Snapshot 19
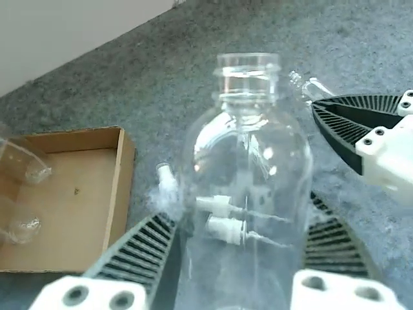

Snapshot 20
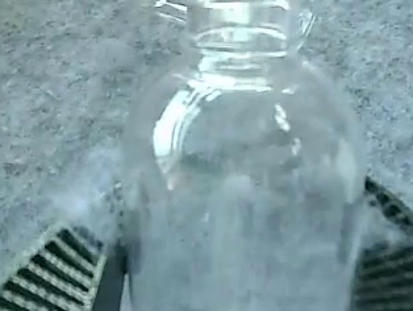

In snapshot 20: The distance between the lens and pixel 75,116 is 257mm.
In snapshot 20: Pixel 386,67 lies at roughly 245mm from the camera.
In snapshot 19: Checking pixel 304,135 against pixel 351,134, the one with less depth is pixel 351,134.
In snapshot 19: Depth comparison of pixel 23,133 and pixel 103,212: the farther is pixel 23,133.
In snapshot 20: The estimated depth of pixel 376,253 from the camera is 107mm.
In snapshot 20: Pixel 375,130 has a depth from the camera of 228mm.
